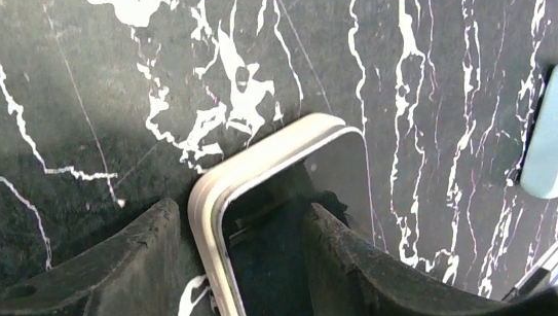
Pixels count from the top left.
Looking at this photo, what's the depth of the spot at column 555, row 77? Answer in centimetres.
34.3 cm
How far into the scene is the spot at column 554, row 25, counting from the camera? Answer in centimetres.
33.0 cm
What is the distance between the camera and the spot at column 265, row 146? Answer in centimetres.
16.2 cm
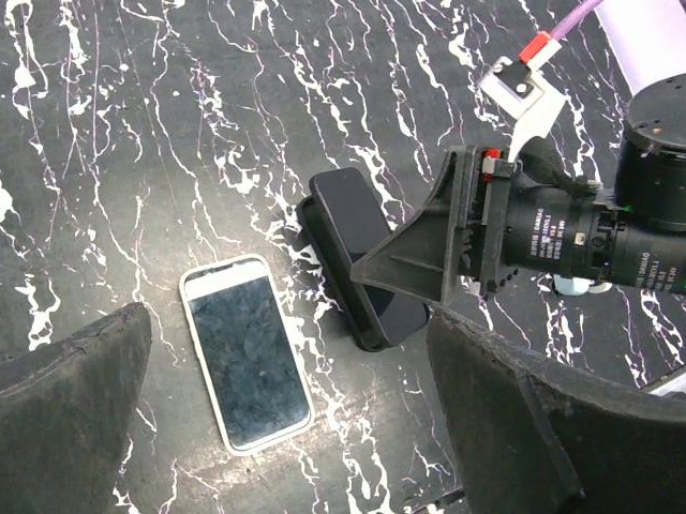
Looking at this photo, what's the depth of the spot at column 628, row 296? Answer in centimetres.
55.0 cm
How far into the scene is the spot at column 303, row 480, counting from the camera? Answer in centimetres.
37.1 cm
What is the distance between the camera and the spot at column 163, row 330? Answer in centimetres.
35.4 cm
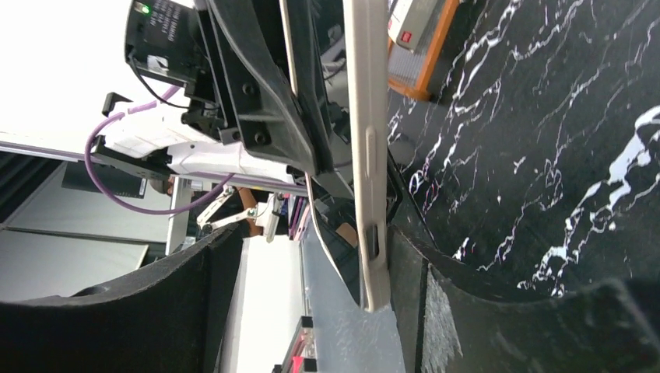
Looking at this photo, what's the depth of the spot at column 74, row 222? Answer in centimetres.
301.7 cm
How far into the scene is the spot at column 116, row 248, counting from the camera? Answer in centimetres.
294.2 cm
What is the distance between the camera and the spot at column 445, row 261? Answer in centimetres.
9.6 cm
